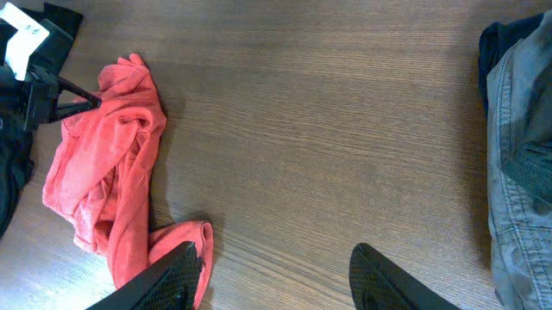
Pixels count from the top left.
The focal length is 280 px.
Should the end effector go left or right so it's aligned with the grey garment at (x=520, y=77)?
Right.
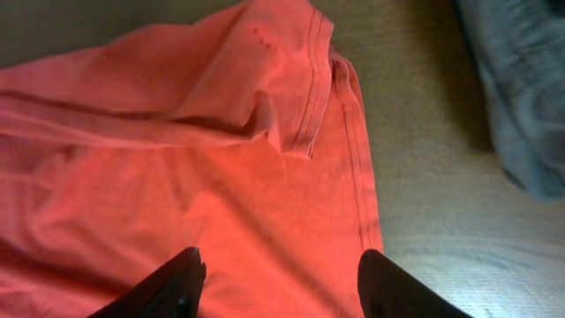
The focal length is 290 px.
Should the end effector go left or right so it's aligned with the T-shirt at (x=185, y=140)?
Left.
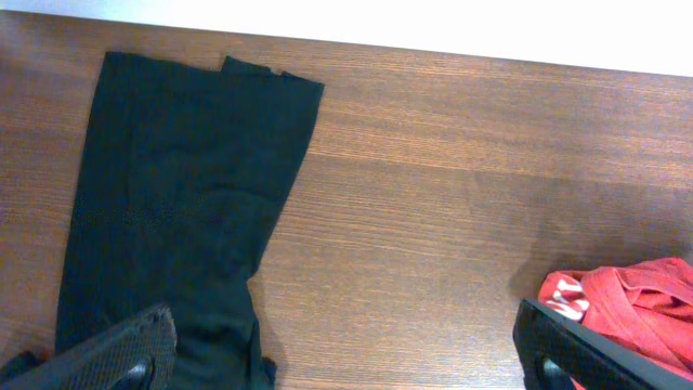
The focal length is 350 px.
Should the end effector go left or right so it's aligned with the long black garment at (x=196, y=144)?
Left.
